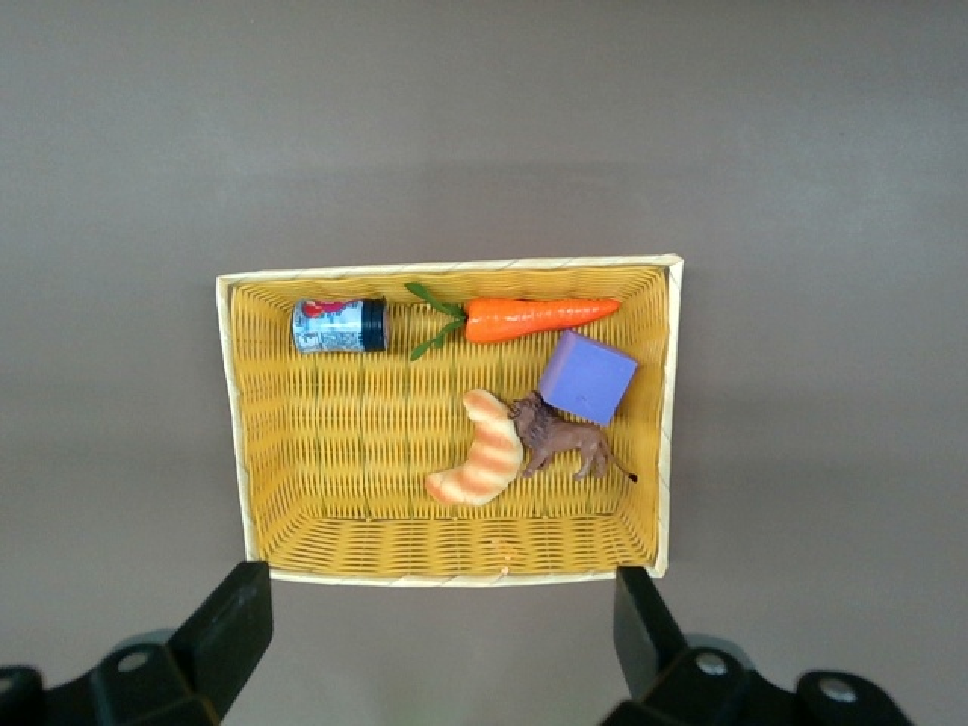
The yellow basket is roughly 38.2 cm across.
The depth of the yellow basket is 57.4 cm.
